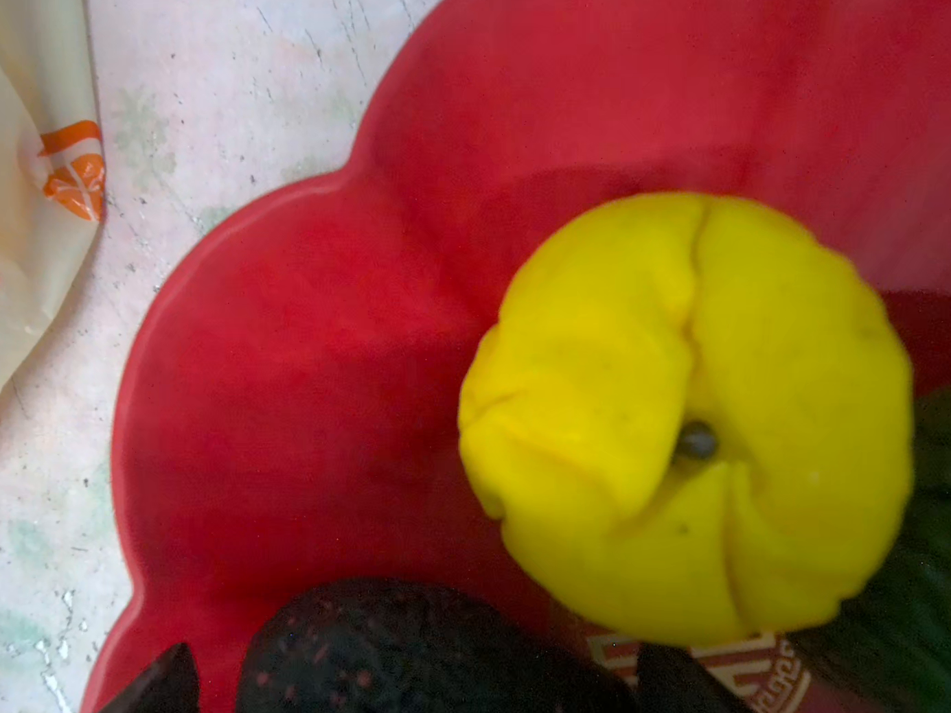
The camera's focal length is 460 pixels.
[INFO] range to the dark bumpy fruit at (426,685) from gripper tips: 1.5 centimeters
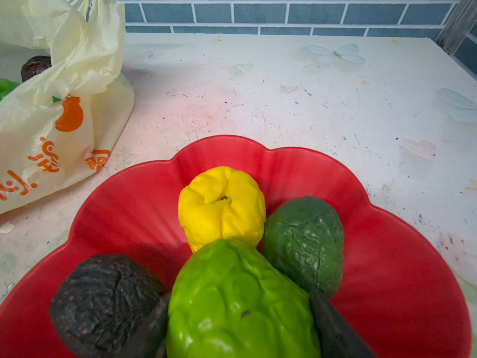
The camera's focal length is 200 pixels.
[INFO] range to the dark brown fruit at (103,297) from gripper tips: 7.5 centimeters
